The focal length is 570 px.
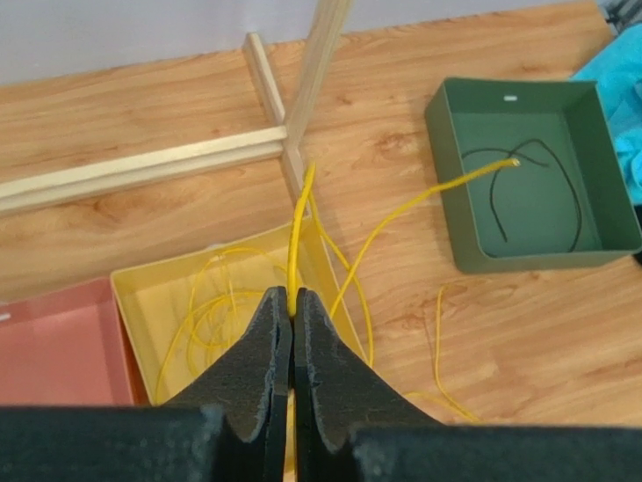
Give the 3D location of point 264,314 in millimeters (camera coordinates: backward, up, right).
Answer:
(-121, -16, -12)

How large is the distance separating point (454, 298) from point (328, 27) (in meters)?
0.303

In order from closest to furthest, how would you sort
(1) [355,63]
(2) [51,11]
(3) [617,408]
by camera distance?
1. (2) [51,11]
2. (3) [617,408]
3. (1) [355,63]

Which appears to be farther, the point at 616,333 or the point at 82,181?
the point at 616,333

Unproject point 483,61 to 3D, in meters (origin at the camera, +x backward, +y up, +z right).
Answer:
(-0.699, 0.219, 0.197)

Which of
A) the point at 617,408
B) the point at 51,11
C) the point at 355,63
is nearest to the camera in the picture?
the point at 51,11

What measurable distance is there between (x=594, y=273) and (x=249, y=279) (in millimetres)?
374

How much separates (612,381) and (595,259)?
0.408ft

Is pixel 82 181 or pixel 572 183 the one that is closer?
pixel 82 181

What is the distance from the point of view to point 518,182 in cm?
64.8

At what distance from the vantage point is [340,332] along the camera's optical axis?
1.717ft

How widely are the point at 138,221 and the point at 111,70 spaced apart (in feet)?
0.568

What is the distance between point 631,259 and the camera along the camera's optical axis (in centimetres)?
64.7

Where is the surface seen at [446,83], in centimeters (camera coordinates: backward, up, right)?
(-60.5, 16.7, 13.2)

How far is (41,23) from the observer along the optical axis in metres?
0.503

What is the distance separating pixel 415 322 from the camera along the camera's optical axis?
56.8cm

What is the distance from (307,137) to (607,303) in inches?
14.42

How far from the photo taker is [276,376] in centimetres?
8.8

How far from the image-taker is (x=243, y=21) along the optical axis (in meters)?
0.593

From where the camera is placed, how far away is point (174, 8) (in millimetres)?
541

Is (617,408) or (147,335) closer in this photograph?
(147,335)

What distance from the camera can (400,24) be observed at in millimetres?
689

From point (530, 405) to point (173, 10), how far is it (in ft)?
1.702
